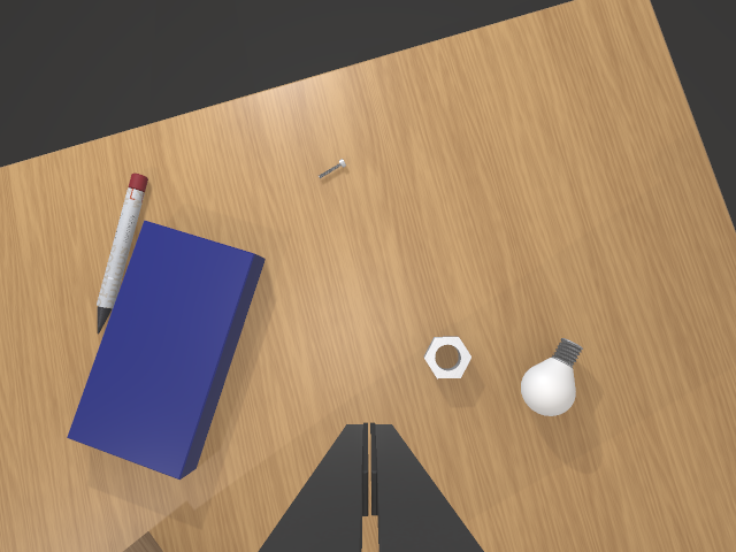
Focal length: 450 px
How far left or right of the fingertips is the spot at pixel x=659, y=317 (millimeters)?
Roughly 186 mm right.
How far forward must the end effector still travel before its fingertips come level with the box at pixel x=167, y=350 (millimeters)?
Still 159 mm.
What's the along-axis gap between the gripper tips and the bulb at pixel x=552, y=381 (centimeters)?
Around 13.1 cm to go.
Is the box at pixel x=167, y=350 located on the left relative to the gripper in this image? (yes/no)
yes
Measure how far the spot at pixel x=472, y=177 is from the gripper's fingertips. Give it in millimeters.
224 mm.
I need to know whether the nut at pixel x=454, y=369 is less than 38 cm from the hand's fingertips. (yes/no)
yes
